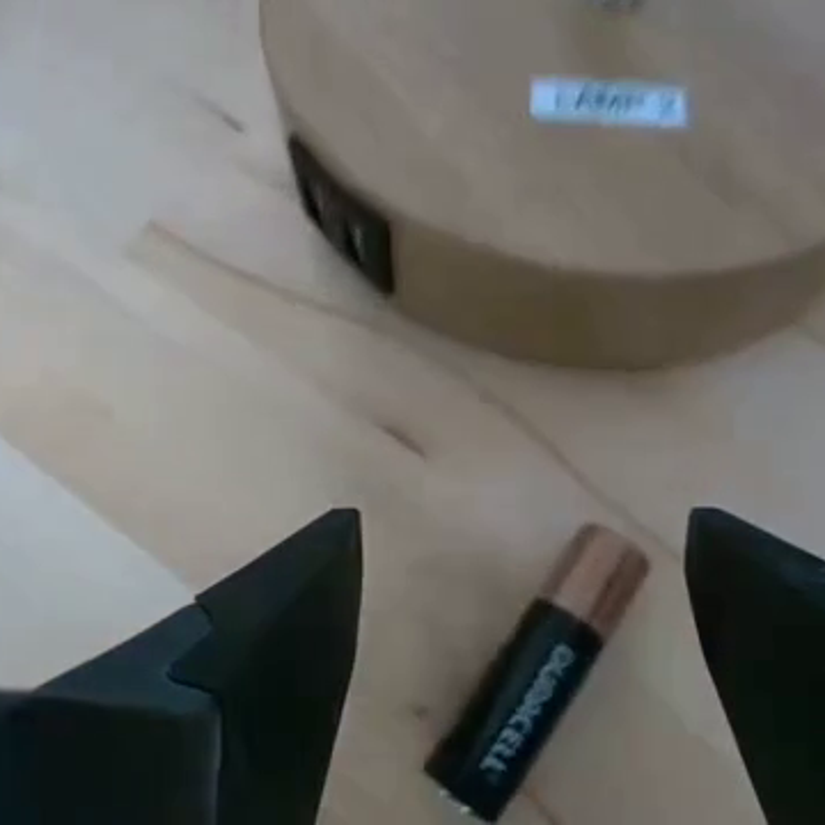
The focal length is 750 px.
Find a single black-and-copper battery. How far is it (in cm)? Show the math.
Pixel: (539, 672)
Opposite edges: (503, 646), (574, 693)
Size in pixels = √((574 − 503)² + (693 − 646)²) = 85 px
Real size ≈ 1.3 cm
Distance from the camera = focal length × real size / size in pixels = 750 × 1.3 / 85 = 11.5 cm
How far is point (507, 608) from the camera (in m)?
0.128
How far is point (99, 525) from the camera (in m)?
0.134
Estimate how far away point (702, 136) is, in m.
0.128
